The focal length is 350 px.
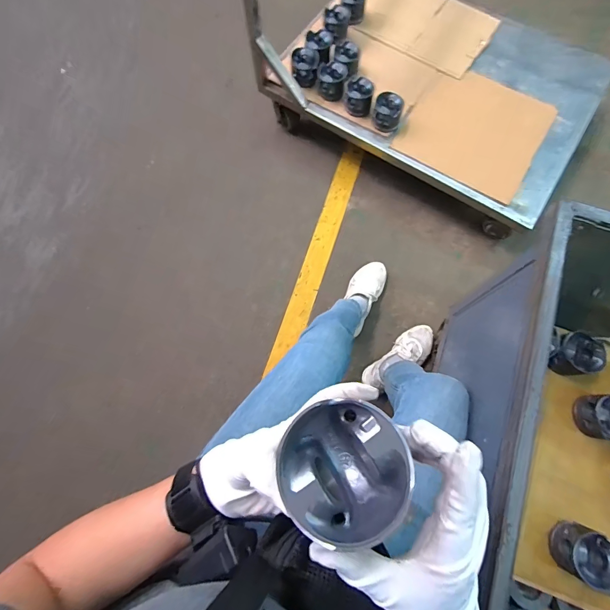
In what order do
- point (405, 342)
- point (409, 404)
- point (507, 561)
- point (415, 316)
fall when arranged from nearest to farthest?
point (507, 561) → point (409, 404) → point (405, 342) → point (415, 316)

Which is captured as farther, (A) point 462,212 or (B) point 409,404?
(A) point 462,212

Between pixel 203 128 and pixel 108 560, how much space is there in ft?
4.017

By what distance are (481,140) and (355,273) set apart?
55.3 centimetres

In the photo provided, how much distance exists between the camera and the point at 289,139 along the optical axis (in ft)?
4.266

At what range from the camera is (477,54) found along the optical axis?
3.742ft

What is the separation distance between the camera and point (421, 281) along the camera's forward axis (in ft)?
3.701

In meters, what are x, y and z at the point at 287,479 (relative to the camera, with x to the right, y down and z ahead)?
(-0.011, 0.115, 0.240)

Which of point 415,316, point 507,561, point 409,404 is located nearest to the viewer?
point 507,561

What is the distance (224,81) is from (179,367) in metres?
0.963

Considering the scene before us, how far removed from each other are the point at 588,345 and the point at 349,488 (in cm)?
73.5

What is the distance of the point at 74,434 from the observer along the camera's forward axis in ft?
3.560

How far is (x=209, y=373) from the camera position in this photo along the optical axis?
1.141m

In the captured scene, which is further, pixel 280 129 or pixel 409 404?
pixel 280 129

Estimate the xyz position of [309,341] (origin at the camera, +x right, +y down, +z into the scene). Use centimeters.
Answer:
(1.1, 6.8, 66.3)

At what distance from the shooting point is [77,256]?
4.038ft

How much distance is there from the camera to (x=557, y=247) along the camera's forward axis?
457 millimetres

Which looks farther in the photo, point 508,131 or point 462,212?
point 462,212

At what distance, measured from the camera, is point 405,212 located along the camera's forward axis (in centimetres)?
124.8

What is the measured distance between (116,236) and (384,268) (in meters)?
0.910

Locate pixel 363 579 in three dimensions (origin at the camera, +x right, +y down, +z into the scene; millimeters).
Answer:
(40, 181, 240)

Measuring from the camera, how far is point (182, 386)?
114.1 cm

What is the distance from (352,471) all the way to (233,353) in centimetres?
92.2
